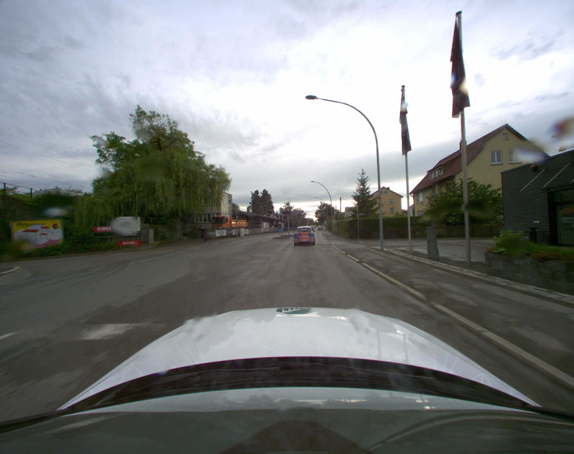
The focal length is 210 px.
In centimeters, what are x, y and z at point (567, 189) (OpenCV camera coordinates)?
(1382, -180, 1075)

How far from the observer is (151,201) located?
21760 mm

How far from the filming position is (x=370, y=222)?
827 inches

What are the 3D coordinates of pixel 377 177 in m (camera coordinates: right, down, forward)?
(4.76, -2.63, 11.79)

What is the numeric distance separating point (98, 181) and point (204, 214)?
18.9m

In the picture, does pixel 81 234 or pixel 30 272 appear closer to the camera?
pixel 30 272

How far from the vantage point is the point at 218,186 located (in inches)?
1043

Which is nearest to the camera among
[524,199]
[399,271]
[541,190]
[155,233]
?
[399,271]

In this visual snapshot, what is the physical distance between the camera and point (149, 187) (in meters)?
21.7

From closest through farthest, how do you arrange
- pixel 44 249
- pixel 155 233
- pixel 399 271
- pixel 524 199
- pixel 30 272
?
pixel 399 271 < pixel 30 272 < pixel 524 199 < pixel 44 249 < pixel 155 233

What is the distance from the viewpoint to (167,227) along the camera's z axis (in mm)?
32531

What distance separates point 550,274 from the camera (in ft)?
14.6

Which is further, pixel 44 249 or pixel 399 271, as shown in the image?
pixel 44 249

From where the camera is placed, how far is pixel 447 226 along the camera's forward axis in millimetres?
23825

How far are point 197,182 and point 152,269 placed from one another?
17.3 meters

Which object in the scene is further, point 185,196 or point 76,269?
point 185,196

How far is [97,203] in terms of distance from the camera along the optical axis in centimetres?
2047

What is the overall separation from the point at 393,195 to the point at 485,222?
41.9 metres

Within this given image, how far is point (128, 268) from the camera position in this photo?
8378mm

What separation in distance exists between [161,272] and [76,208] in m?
19.8

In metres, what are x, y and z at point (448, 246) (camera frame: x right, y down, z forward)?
(8.52, 1.13, 11.61)

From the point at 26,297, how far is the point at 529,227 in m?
19.8

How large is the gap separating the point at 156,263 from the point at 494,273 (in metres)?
12.0
